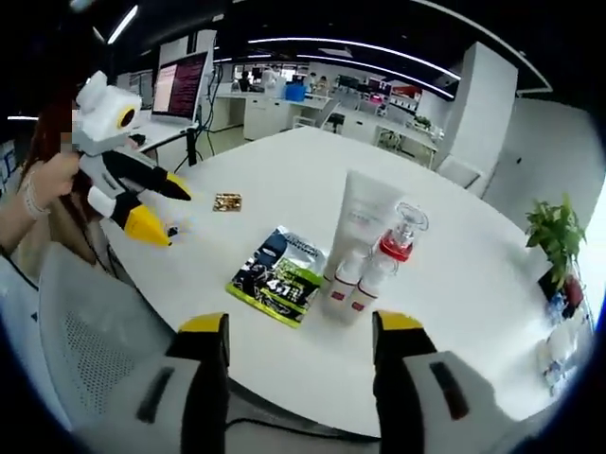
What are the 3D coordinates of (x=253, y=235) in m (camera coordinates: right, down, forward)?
(-0.089, 0.018, 0.362)

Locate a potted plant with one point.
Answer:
(554,232)

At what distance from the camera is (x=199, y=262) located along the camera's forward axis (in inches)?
11.65

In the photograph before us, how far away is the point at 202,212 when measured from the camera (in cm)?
39.2

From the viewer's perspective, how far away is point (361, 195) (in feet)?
0.625

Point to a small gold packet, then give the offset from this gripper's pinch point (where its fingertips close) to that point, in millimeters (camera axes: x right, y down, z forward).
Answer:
(227, 201), offset (-179, -111, 304)

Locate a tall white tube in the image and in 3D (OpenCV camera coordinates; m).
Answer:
[365, 219], at (0.066, -0.007, 0.200)

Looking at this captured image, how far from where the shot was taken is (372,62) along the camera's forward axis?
381.2 centimetres

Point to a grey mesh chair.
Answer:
(85,341)

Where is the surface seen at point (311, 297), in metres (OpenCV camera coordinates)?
(0.016, 0.104, 0.276)

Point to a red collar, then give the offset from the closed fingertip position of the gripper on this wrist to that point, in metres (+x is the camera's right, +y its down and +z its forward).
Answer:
[396, 248], offset (0.089, -0.032, 0.066)

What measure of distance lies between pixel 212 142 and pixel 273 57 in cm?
392.9

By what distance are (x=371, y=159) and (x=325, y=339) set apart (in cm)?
79.3

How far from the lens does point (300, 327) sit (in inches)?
9.49

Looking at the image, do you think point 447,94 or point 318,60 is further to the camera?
point 318,60

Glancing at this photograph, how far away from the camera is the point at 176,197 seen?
0.227 m

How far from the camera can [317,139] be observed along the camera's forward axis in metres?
0.930

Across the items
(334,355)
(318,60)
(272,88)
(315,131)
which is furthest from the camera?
(318,60)

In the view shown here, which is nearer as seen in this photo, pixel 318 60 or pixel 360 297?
pixel 360 297

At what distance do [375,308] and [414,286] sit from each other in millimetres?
103

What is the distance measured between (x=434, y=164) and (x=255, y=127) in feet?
9.071

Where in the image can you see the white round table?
(473, 284)

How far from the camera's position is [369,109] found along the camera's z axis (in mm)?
3520
